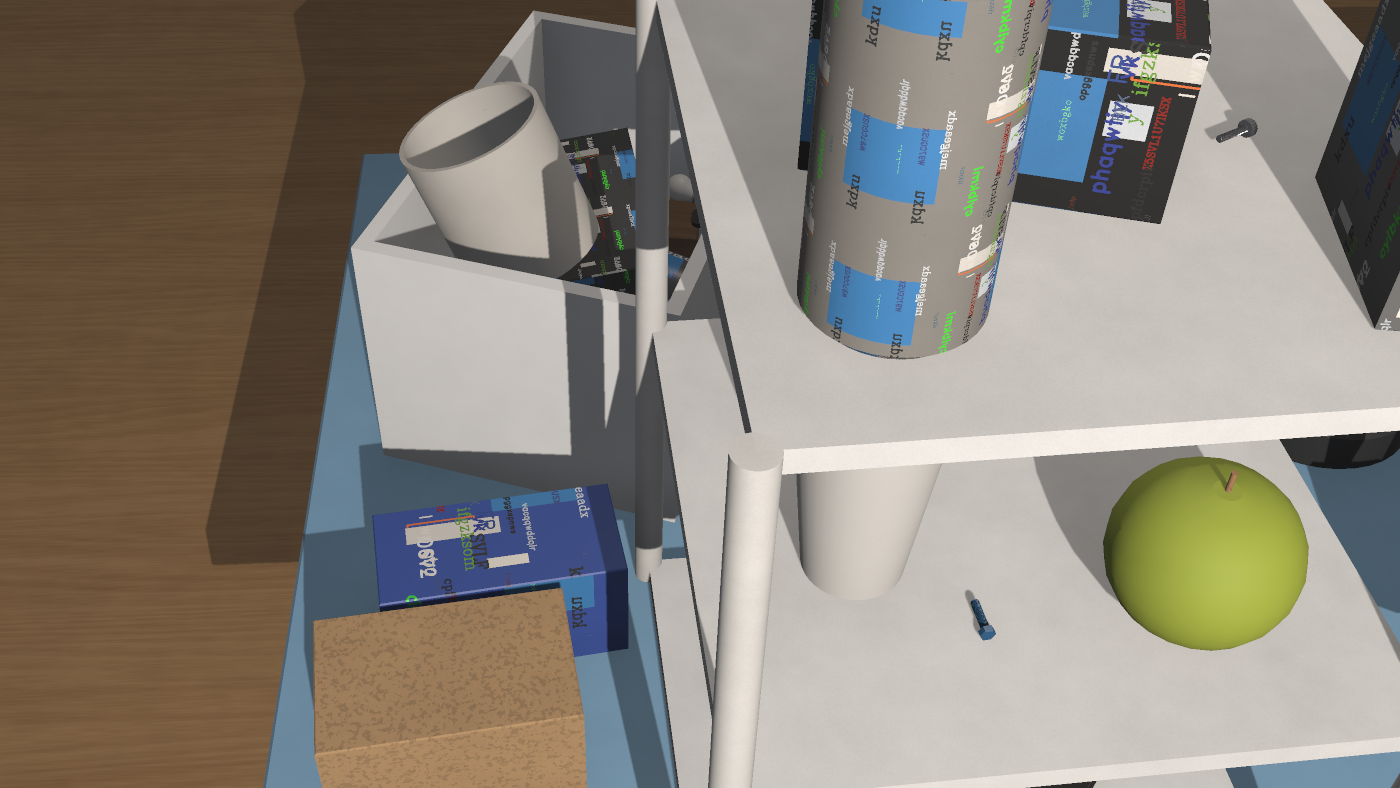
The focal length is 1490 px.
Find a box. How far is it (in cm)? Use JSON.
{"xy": [450, 696], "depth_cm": 75.2}
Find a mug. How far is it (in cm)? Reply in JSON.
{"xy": [503, 186], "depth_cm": 87.1}
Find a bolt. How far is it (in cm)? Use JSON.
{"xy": [1242, 130], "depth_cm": 57.4}
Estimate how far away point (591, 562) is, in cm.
82.4
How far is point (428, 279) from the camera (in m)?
0.87
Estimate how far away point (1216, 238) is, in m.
0.53
